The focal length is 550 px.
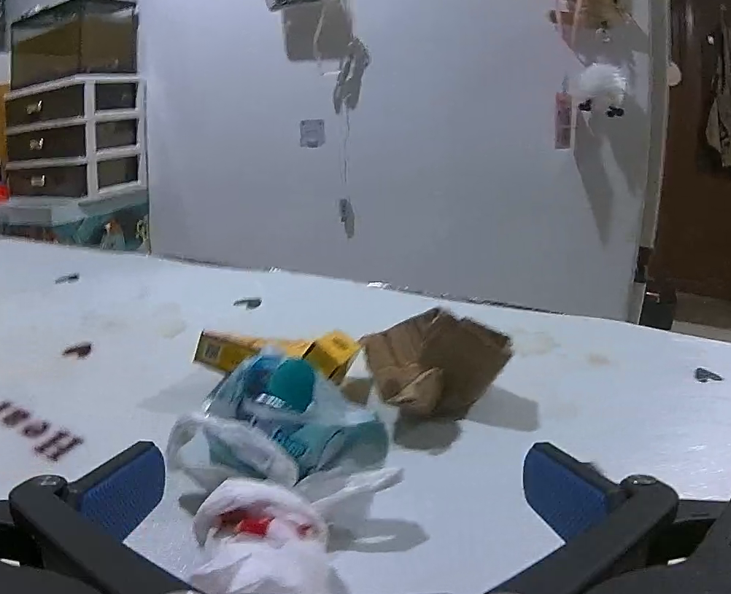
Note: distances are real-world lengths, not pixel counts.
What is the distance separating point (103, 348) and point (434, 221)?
0.756 metres

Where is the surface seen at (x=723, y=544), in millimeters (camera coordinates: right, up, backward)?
(53, -35, -61)

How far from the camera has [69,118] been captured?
1058 mm

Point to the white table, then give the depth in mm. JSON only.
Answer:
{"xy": [637, 445], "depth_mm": 303}

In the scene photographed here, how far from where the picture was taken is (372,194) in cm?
109.2

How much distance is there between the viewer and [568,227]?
0.963 meters

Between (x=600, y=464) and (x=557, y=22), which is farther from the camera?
(x=557, y=22)

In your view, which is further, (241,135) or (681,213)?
(681,213)

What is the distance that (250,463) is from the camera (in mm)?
241

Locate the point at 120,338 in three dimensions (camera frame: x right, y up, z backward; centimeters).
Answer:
(-21.3, -3.5, -44.0)

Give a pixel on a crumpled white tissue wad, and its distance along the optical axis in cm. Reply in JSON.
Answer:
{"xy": [265, 547], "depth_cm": 17.5}

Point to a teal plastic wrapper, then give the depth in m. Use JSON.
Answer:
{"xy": [287, 416], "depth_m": 0.246}

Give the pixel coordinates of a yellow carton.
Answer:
(239,353)

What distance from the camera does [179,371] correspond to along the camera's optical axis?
0.390m

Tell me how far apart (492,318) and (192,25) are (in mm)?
1038

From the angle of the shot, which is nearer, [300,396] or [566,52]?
[300,396]

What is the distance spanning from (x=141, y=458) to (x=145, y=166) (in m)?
1.309

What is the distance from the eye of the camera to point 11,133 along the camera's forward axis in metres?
1.120

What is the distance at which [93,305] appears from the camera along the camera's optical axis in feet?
1.674

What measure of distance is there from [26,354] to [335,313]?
28.3cm

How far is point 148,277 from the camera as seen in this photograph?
596mm
